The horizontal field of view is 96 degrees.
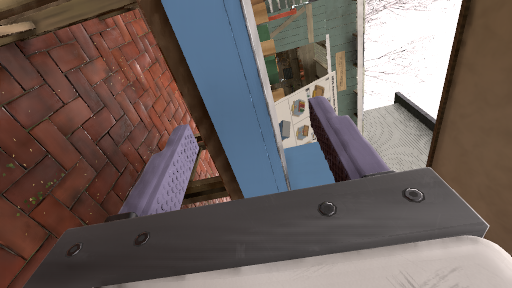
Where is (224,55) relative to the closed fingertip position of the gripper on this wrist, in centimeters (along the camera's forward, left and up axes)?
(0.6, 1.8, 4.8)

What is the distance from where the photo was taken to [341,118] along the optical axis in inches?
4.49

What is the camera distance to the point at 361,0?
4.24 metres

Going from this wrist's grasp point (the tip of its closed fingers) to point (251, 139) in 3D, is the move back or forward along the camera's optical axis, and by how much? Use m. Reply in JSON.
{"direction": "forward", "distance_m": 0.047}

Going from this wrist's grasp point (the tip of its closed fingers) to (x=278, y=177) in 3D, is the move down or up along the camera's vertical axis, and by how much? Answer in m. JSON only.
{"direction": "down", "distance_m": 0.045}

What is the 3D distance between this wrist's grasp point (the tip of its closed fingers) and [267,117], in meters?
0.04

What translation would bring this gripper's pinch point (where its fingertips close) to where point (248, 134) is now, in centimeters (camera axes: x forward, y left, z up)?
(4.4, 0.3, -0.5)

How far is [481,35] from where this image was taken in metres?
1.52

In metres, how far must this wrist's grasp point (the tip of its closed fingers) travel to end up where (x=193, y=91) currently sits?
0.08

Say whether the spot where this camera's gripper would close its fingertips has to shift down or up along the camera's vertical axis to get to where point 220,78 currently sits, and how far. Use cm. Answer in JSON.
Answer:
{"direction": "up", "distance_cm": 3.4}

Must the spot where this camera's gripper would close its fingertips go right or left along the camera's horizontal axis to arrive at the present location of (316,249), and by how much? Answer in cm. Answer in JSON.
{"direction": "right", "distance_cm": 1.7}

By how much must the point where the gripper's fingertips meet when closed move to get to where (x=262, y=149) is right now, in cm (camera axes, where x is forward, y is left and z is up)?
(5.3, -0.9, -1.8)

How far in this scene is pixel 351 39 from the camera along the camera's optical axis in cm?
487.3

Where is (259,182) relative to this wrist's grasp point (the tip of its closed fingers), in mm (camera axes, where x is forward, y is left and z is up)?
(77, -7, -51)

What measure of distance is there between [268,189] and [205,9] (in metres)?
0.16

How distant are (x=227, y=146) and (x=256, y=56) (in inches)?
3.16

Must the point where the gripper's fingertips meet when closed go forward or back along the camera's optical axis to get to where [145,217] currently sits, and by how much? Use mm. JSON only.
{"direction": "back", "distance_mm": 82}

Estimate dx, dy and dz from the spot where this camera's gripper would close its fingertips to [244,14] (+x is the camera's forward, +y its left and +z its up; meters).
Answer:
(-0.009, 0.003, 0.067)

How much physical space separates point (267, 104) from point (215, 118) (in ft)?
0.14

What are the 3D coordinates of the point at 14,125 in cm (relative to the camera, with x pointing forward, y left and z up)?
(78.0, 81.2, 6.2)
